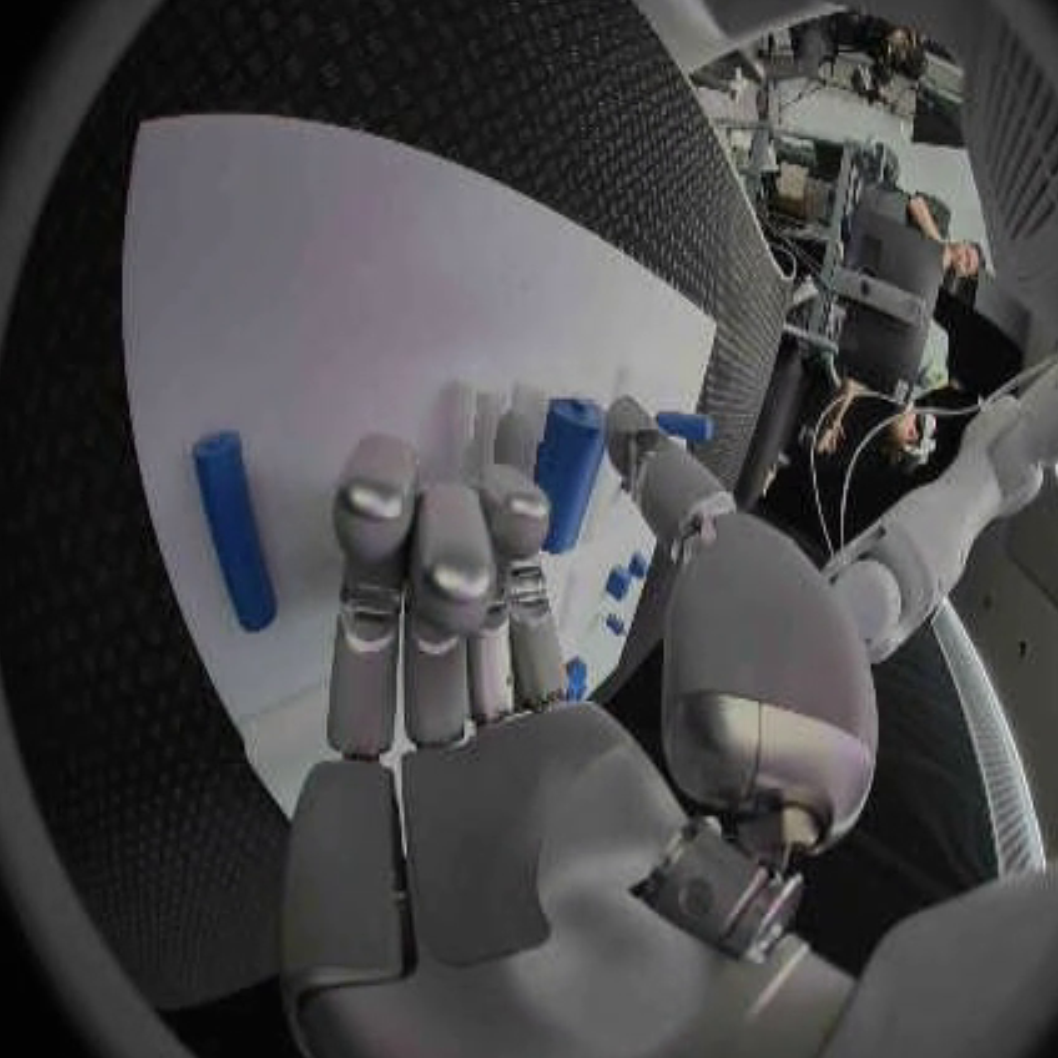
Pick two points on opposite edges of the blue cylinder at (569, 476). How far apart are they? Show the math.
Physical size ≈ 2.7 cm
Opposite edges: (538, 468), (593, 482)
Size in the image = √((593 − 538)² + (482 − 468)²) = 57 px
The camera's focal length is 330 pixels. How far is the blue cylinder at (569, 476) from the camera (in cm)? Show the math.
Distance from the camera = focal length × physical size ÷ size in the image = 330 × 2.7 ÷ 57 = 15.6 cm
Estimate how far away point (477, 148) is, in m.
0.092
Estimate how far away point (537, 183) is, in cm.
11.6
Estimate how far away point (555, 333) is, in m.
0.152
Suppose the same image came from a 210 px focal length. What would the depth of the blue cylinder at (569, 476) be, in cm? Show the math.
Distance from the camera = focal length × physical size ÷ size in the image = 210 × 2.7 ÷ 57 = 9.9 cm
